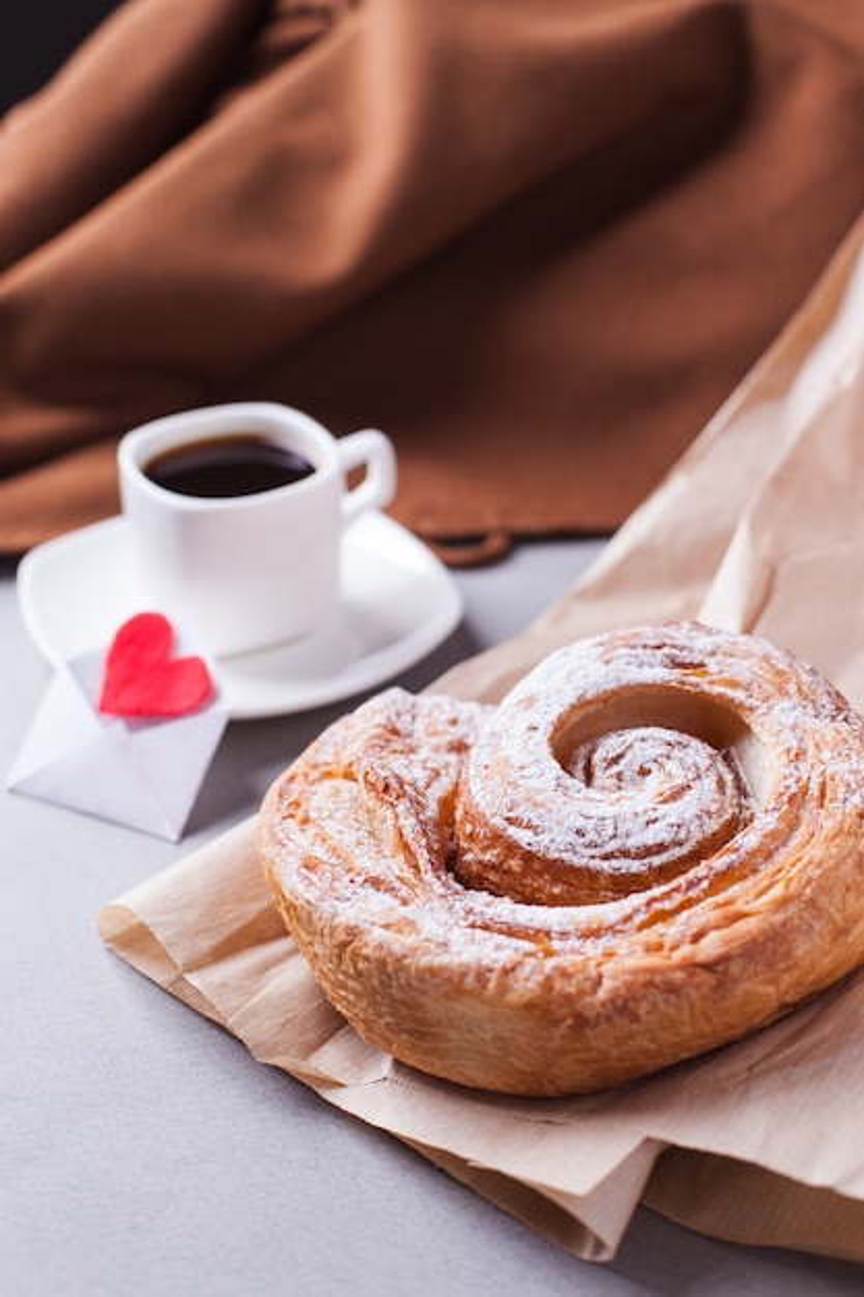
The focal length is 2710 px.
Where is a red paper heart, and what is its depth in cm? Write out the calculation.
Pixel: (152, 672)
Edge pixels: (112, 643), (197, 707)
Apparent size = √((197 − 112)² + (707 − 643)²) = 106 px
Real size ≈ 3.1 cm
Distance from the camera = focal length × real size / apparent size = 2710 × 3.1 / 106 = 79.3 cm
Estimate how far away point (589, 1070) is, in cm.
63.7
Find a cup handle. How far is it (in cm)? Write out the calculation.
Pixel: (376, 469)
Edge pixels: (353, 521), (369, 429)
Apparent size = √((369 − 353)² + (521 − 429)²) = 93 px
Real size ≈ 2.9 cm
Distance from the camera = focal length × real size / apparent size = 2710 × 2.9 / 93 = 84.5 cm
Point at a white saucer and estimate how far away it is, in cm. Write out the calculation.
Pixel: (282, 674)
Edge pixels: (21, 599), (456, 624)
Apparent size = √((456 − 21)² + (624 − 599)²) = 436 px
Real size ≈ 13.5 cm
Distance from the camera = focal length × real size / apparent size = 2710 × 13.5 / 436 = 83.9 cm
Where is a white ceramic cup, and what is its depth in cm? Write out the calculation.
Pixel: (251, 533)
Edge pixels: (141, 581), (394, 454)
Apparent size = √((394 − 141)² + (581 − 454)²) = 283 px
Real size ≈ 8.4 cm
Distance from the camera = focal length × real size / apparent size = 2710 × 8.4 / 283 = 80.4 cm
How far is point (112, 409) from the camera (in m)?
0.925
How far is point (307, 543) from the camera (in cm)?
81.0
